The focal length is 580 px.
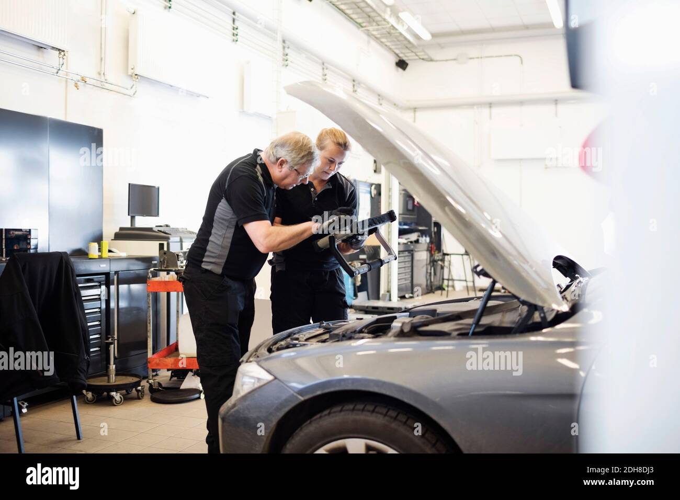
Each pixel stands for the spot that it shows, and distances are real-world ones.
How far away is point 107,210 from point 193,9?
2.51m

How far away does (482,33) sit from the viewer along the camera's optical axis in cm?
1142

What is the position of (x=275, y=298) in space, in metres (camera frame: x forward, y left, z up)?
(2.71, 0.30, -0.23)

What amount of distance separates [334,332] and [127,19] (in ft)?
15.0

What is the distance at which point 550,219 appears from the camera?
1127cm

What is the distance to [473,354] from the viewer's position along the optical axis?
4.59 ft

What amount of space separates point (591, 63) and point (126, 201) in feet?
15.1

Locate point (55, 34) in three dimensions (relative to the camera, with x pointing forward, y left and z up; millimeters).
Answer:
(4484, 2214, 1677)

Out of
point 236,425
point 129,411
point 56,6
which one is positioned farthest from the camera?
point 56,6

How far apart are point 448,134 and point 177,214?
738 cm

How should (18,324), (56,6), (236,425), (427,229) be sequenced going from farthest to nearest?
(427,229), (56,6), (18,324), (236,425)

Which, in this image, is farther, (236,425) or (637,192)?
(236,425)

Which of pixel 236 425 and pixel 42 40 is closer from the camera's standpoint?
pixel 236 425

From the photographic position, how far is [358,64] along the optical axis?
10078 millimetres

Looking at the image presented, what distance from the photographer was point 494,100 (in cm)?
1136

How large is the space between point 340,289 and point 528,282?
1.36 meters

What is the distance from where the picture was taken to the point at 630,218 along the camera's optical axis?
1373mm

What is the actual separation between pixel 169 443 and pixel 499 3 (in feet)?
30.3

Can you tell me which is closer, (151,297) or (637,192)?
(637,192)

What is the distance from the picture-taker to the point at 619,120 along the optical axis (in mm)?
1389

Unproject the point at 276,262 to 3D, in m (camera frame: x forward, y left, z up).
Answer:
(2.70, 0.30, -0.06)

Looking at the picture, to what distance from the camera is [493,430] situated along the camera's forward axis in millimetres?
1365

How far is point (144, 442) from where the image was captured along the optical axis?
311 cm
